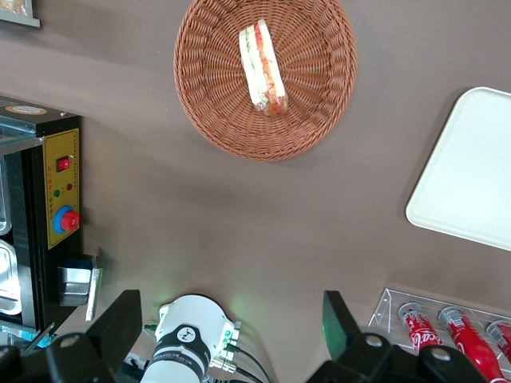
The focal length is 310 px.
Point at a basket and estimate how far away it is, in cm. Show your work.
Position in the image: (313, 39)
Opposite edges: (176, 80), (354, 80)
Size in pixels = 354 - 176 = 178 px
True size: about 29.0 cm
Depth = focal length * true size / size in pixels = 310 * 29.0 / 178 = 50.5 cm
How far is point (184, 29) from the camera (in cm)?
48.1
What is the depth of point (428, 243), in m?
0.626
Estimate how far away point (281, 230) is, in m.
0.655
